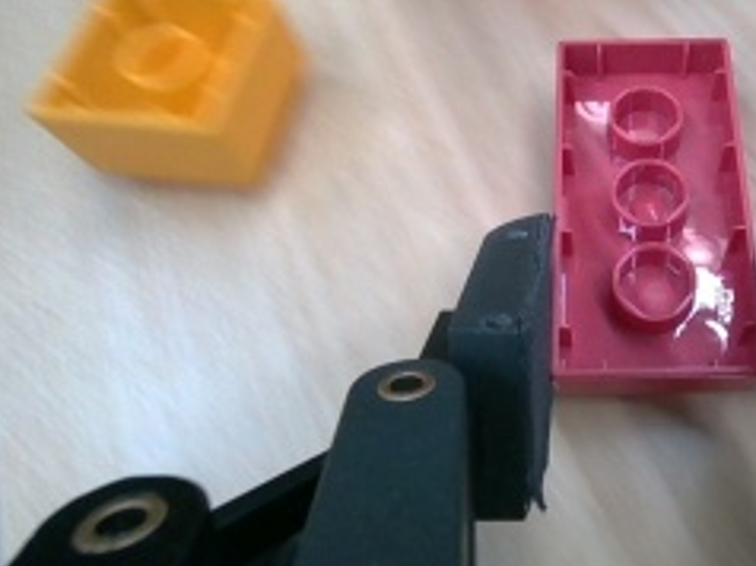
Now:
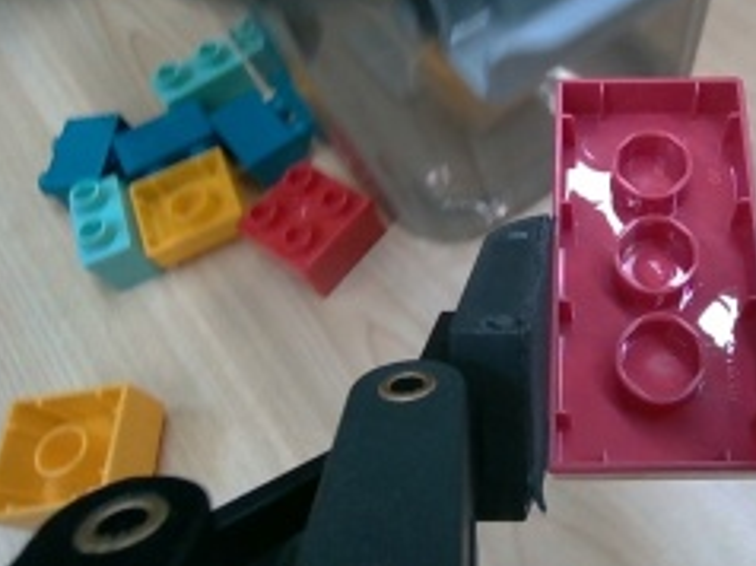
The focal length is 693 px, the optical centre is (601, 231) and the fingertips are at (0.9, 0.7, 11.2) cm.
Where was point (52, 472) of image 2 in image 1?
[142, 79]
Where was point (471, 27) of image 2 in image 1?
out of view
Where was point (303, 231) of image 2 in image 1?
out of view
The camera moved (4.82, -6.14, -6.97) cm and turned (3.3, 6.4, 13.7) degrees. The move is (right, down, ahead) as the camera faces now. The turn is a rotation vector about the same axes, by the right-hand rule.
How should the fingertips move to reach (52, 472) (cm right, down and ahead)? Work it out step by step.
In image 1: (142, 79)
Lens distortion: small
With the camera's turn undone = (142, 79) rotated by (-3.3, -6.4, -13.7) degrees = (4, 240)
Parallax in y = 240 − 472 = -232 px
Pixels from centre = 240 − 231 = 9 px
Depth = (focal length × move down − pixels from centre × move ahead) / parallax = (693 × (-6.14) − 9 × (-6.97)) / (-232) = (-4255.02 − (-62.73)) / (-232) = -4192.29 / (-232) = 18.1 cm
Right of the camera ≈ -14.5 cm
Down from the camera ≈ 6.4 cm
From the fingertips = (right, down, depth) − fingertips = (-14.5, 6.4, 18.1) − (0.9, 0.7, 11.2) = (-15.4, 5.7, 6.9) cm
Between the fingers? no
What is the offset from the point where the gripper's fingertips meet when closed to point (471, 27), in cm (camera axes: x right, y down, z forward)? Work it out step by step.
In image 1: out of view, so can't triangulate
Depth ≈ 13.9 cm
Right of the camera = (x − centre x) × depth / focal length = (471 − 601) × 13.9 / 693 = -2.6 cm
Down from the camera = (y − centre y) × depth / focal length = (27 − 231) × 13.9 / 693 = -4.1 cm
From the fingertips = (right, down, depth) − fingertips = (-2.6, -4.1, 13.9) − (0.9, 0.7, 11.2) = (-3.5, -4.8, 2.7) cm
Between the fingers? no
